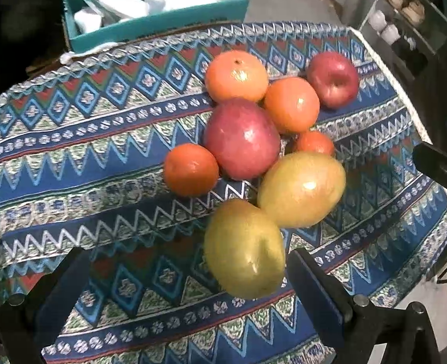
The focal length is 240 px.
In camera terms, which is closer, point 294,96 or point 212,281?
point 212,281

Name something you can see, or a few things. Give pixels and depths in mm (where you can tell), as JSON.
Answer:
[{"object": "patterned blue tablecloth", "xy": [111, 159], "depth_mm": 213}, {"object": "shoe rack", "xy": [422, 7]}, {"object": "teal box", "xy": [158, 19], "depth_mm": 324}]

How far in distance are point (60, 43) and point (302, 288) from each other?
809 mm

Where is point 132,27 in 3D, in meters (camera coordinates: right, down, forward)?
(-0.140, -0.258, 0.315)

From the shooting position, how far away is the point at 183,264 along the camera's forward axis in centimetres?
19.7

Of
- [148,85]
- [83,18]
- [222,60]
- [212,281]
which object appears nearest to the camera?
[212,281]

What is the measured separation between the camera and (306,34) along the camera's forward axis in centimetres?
31.3

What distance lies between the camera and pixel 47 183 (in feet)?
0.595

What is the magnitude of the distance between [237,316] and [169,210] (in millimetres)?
113

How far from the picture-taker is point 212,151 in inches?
7.77

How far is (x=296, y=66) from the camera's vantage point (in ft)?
0.987

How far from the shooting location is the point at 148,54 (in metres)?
0.246

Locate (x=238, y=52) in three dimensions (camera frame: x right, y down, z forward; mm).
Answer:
(20, -134, 223)

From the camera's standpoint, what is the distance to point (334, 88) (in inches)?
9.93

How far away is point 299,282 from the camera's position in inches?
3.90

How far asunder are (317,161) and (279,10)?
1.190 metres

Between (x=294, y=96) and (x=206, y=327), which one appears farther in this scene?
(x=294, y=96)

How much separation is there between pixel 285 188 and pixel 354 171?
0.144m
